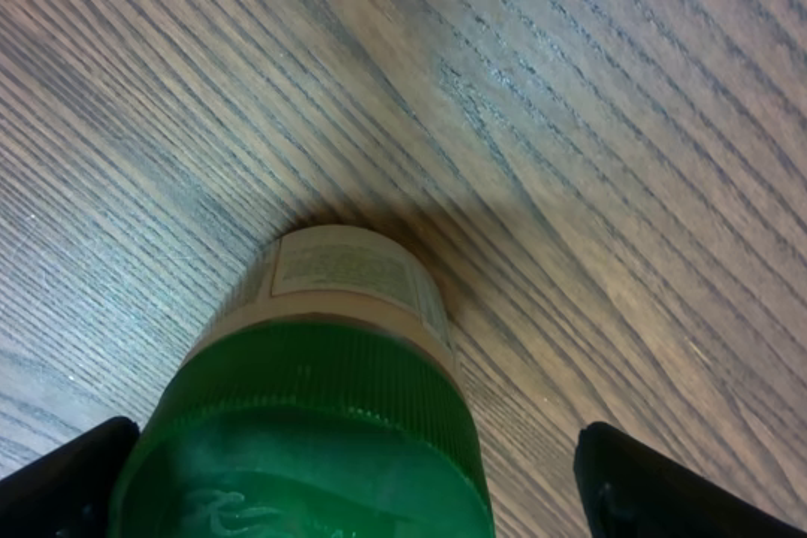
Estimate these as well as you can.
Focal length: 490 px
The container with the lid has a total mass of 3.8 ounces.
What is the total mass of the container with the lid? The container with the lid has a total mass of 3.8 ounces.
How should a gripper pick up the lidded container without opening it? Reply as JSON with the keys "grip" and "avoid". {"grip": "hold the sides firmly but gently and keep it upright", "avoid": "twisting the lid or squeezing too hard"}
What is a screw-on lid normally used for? Keeping a container closed
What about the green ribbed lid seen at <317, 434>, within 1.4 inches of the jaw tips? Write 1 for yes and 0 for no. 1
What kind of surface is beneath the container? A wood-grain surface
